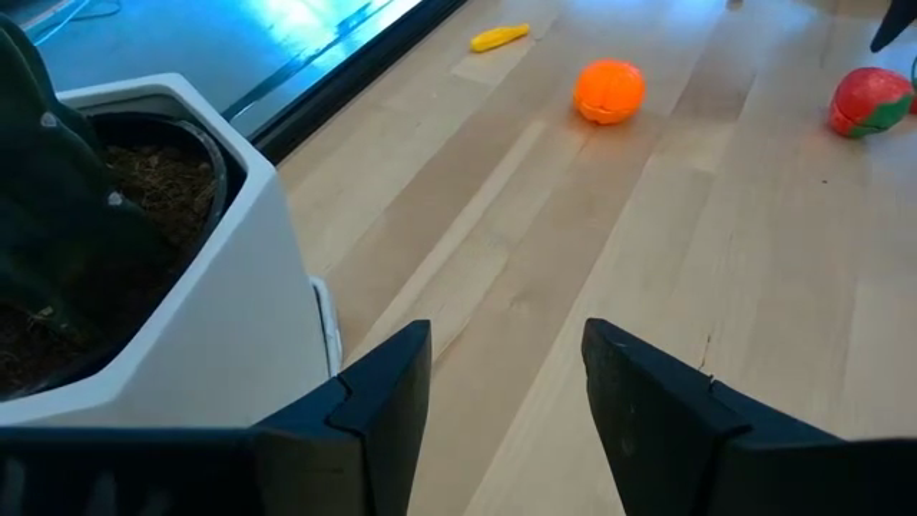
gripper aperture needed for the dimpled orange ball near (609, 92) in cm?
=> roughly 5.1 centimetres
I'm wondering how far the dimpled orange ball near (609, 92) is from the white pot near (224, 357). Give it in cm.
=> 31.6 centimetres
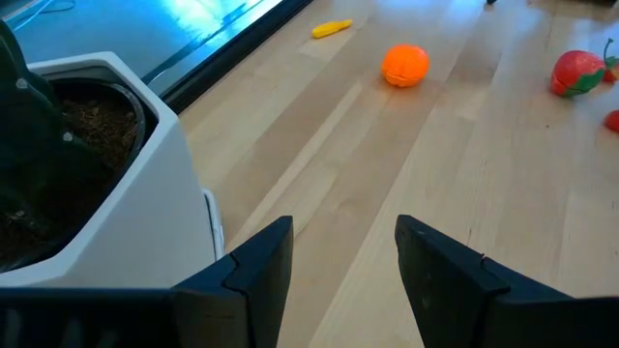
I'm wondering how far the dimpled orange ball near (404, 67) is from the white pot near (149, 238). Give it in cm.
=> 31.1 centimetres
